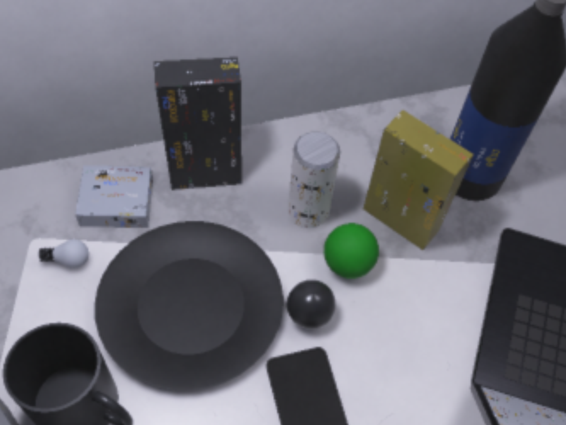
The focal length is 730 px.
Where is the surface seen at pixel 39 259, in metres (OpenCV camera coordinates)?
(-0.278, 0.054, 0.853)

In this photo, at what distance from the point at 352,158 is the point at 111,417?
451 mm

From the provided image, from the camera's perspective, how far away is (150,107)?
1.053 metres

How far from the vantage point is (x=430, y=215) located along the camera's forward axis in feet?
2.759

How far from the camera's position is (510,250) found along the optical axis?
0.896 meters

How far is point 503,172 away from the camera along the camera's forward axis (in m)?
0.901

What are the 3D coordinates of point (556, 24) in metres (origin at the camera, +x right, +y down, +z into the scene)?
(0.277, -0.190, 0.724)

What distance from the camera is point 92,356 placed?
0.768m

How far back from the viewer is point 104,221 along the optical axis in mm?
890

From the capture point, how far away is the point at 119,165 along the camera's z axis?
0.951 metres

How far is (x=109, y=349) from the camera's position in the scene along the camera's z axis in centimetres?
80.2

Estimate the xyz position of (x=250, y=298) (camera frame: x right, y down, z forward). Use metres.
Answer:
(-0.037, 0.101, 0.851)

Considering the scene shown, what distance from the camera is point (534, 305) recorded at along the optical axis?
0.856m

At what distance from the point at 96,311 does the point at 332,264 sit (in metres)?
0.272
